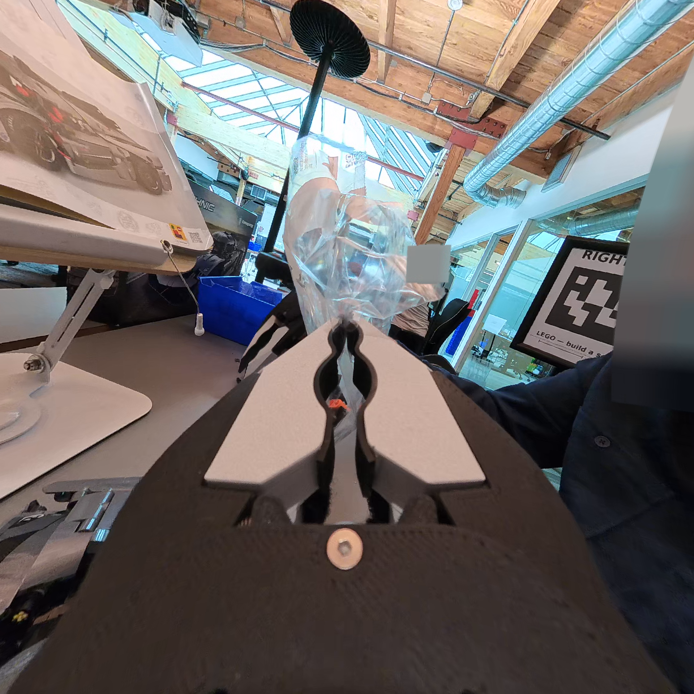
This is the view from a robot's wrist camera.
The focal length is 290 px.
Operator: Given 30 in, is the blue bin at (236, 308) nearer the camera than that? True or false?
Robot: True.
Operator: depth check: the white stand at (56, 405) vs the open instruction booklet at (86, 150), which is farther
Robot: The white stand.
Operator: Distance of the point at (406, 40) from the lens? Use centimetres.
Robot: ~321.4 cm.
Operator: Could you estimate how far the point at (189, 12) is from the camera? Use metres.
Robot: ~3.213 m.
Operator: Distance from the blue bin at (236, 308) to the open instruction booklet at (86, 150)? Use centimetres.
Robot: ~35.2 cm.
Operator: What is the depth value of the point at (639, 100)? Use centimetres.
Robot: ~259.0 cm.
